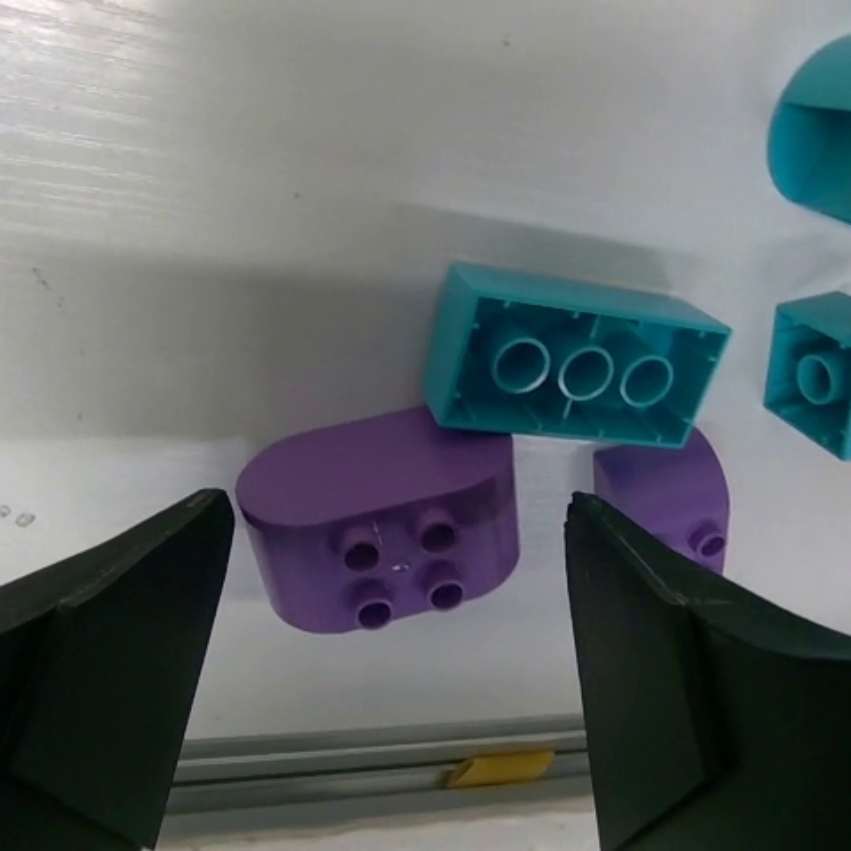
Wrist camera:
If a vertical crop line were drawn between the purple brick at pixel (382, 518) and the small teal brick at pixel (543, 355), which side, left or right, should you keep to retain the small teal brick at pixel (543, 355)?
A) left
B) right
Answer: B)
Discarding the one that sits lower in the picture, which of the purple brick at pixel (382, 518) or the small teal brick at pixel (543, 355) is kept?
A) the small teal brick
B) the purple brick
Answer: A)
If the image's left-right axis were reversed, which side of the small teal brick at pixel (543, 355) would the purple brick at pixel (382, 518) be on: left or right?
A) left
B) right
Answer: B)
